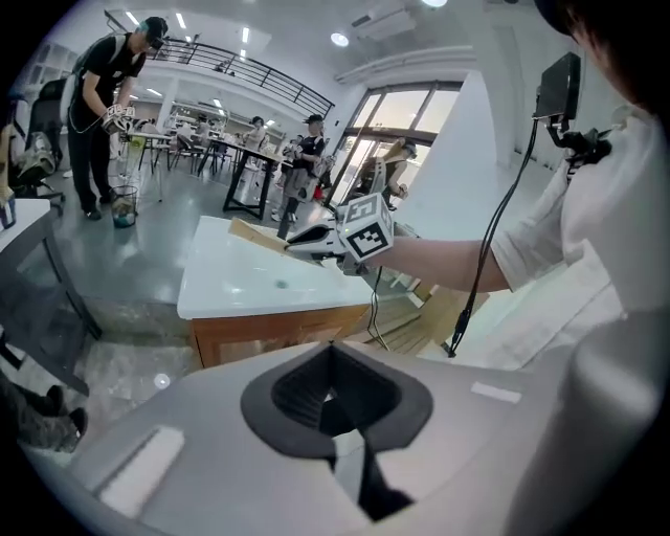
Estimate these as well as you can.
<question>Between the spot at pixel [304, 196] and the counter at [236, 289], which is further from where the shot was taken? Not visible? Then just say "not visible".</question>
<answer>The spot at pixel [304, 196] sits farther back.</answer>
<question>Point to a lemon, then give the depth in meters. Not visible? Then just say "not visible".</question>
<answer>not visible</answer>
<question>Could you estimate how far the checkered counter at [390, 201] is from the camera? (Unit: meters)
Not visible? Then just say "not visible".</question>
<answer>not visible</answer>
